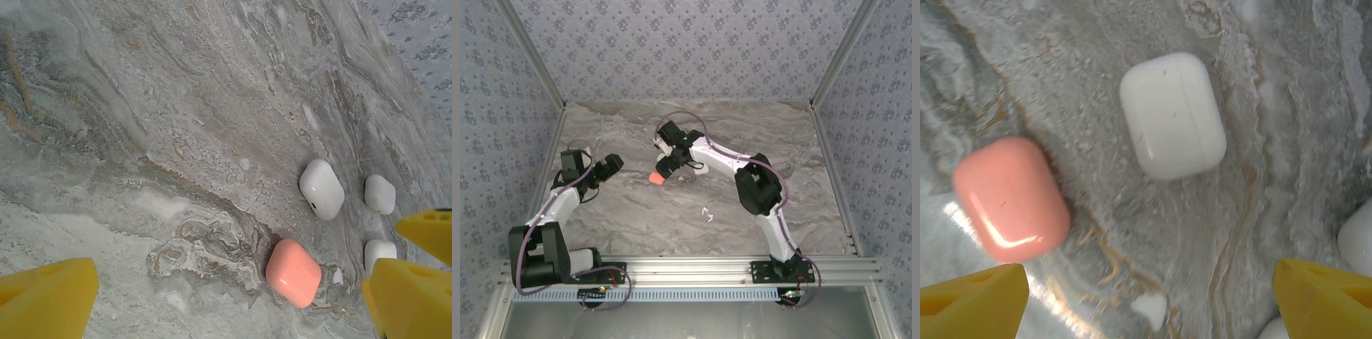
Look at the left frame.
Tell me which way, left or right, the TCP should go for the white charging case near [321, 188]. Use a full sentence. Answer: Aligning the TCP with the white charging case near [321, 188] requires a shift to the right.
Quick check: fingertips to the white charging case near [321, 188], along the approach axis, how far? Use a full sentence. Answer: In the pointing direction, the distance still to close between the jaws and the white charging case near [321, 188] is 16.6 cm.
